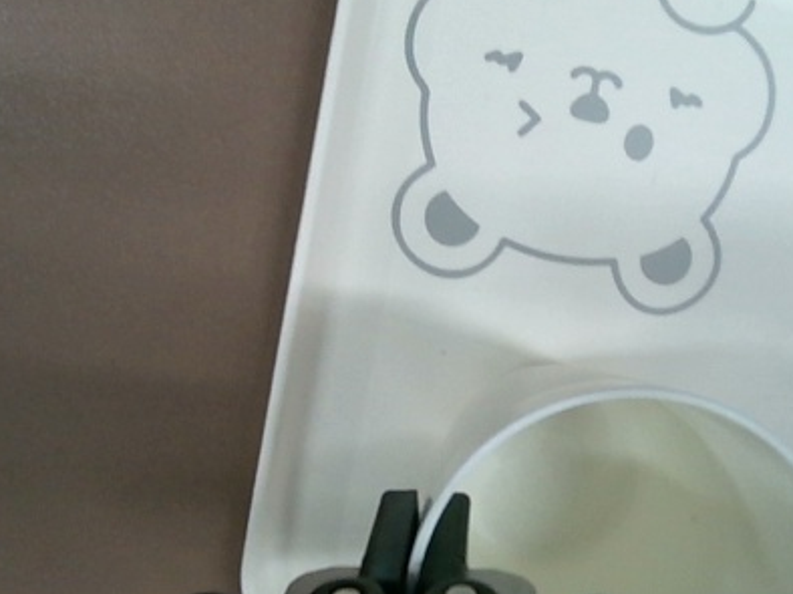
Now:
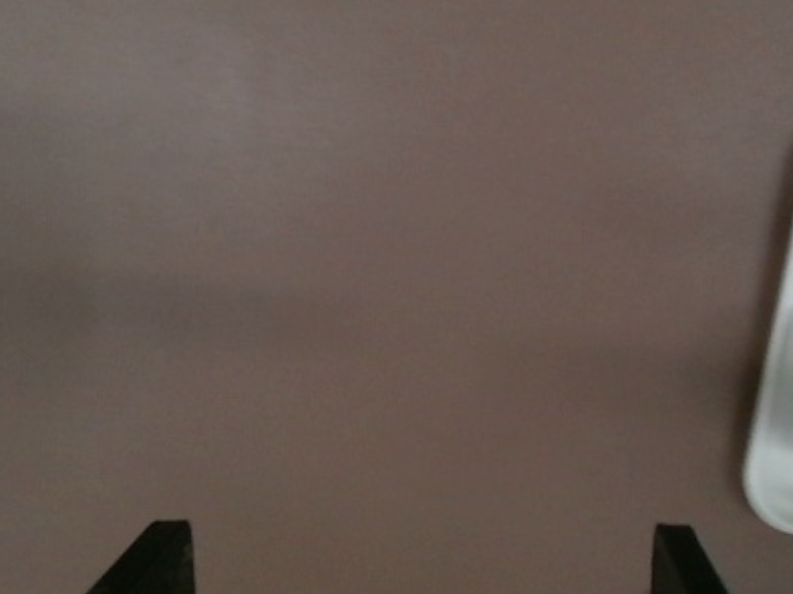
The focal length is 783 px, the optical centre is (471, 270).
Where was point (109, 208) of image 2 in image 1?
out of view
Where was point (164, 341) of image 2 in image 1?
out of view
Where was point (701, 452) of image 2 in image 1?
[175, 529]
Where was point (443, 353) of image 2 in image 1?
out of view
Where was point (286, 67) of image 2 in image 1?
out of view
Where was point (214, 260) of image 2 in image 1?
out of view
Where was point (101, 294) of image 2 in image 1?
out of view
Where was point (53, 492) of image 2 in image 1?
out of view
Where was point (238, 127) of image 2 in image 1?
out of view
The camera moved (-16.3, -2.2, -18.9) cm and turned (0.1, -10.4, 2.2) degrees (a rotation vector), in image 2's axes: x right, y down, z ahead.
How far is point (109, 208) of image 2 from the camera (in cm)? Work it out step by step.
Match in image 1: out of view, so can't triangulate
Depth by eye ≈ 41.5 cm
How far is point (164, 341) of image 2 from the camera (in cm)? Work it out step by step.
Match in image 1: out of view, so can't triangulate
Depth by eye ≈ 42.4 cm
